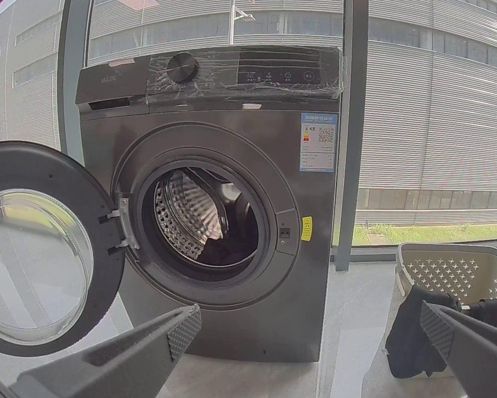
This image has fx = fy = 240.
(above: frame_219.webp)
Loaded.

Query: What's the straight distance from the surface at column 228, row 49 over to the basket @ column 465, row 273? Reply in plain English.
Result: Somewhere around 933 mm.
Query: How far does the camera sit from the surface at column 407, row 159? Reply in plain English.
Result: That's 966 mm.
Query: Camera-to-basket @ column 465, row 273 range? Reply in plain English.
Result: Maybe 548 mm.
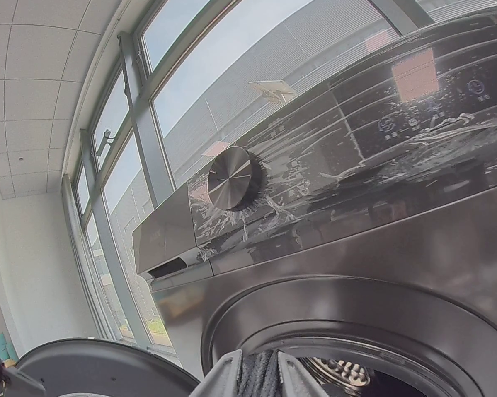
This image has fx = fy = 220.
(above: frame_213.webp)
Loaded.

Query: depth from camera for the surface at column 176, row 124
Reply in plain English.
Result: It's 1428 mm away.
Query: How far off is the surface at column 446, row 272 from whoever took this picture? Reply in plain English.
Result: Around 108 mm.
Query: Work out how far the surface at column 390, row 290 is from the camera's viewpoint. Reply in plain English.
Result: Approximately 133 mm.
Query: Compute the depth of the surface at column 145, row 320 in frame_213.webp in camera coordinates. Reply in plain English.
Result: The camera is 2042 mm from the surface at column 145, row 320 in frame_213.webp.
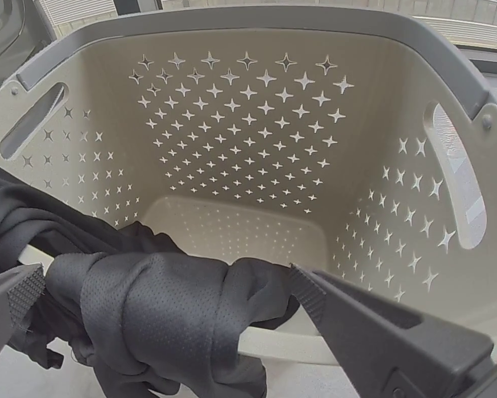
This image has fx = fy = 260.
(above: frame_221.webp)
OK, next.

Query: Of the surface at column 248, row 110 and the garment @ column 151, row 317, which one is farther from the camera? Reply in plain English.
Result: Farther: the surface at column 248, row 110
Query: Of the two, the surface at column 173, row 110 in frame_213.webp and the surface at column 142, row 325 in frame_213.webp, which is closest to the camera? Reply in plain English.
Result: The nearer one is the surface at column 173, row 110 in frame_213.webp.
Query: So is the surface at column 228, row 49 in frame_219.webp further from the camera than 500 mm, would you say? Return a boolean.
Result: False
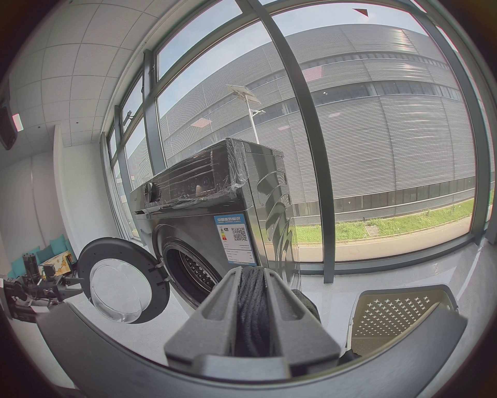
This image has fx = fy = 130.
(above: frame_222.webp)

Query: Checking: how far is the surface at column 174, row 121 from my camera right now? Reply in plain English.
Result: It's about 1179 mm away.
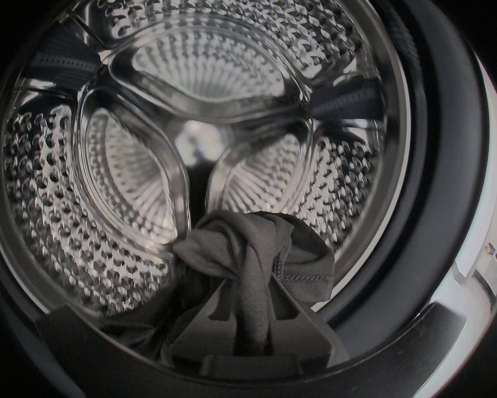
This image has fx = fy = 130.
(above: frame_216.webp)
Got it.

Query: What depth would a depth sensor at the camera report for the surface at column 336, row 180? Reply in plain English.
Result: Maybe 214 mm.
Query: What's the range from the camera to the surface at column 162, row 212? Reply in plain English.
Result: Maybe 238 mm.
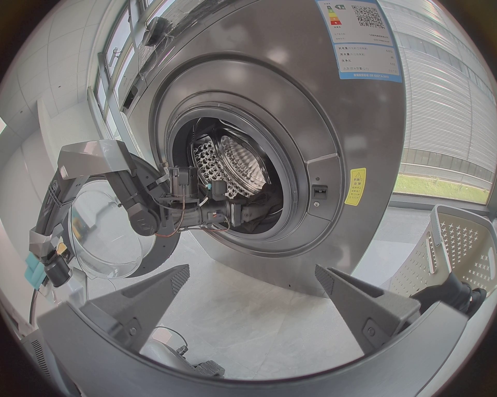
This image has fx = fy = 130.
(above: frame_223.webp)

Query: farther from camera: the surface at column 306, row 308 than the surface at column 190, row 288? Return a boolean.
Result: False
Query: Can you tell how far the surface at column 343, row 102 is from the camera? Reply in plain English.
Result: 98 mm from the camera.
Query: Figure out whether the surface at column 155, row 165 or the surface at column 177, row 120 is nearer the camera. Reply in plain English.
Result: I'd say the surface at column 177, row 120.
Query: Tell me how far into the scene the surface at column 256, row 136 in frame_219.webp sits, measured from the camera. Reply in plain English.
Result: Approximately 439 mm.
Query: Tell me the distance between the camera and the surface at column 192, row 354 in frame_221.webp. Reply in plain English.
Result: I'd say 100 mm.
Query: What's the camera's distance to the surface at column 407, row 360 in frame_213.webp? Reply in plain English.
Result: Somewhere near 121 mm.
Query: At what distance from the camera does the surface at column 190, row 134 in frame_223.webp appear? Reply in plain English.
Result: Somewhere near 277 mm.
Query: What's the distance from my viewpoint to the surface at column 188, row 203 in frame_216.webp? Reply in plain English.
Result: About 236 mm.
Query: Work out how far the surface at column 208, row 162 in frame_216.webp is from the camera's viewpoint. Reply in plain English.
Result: About 214 mm from the camera.
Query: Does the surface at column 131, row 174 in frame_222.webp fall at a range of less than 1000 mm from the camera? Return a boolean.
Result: False
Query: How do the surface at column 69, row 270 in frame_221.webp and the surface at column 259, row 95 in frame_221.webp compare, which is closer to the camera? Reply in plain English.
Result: That's the surface at column 69, row 270 in frame_221.webp.
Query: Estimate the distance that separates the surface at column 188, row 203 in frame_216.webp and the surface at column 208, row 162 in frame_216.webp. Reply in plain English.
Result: Roughly 84 mm.
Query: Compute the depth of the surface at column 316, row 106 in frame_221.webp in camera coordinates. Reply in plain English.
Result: The surface at column 316, row 106 in frame_221.webp sits about 288 mm away.
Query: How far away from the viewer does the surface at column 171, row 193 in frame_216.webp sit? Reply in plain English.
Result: Maybe 226 mm.
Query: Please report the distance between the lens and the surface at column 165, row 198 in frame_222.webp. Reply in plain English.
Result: Maybe 314 mm.
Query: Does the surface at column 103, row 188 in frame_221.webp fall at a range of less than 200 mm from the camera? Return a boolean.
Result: False
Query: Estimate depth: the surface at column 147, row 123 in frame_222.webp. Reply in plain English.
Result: That's 1171 mm.
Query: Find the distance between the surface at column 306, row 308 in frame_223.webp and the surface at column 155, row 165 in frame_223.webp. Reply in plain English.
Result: Somewhere around 711 mm.
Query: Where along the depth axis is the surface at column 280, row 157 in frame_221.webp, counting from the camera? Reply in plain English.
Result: The surface at column 280, row 157 in frame_221.webp sits about 367 mm away.
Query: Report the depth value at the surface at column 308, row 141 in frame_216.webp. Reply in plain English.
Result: About 257 mm.
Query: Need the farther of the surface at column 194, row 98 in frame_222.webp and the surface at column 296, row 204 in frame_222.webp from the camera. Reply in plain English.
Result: That's the surface at column 194, row 98 in frame_222.webp.
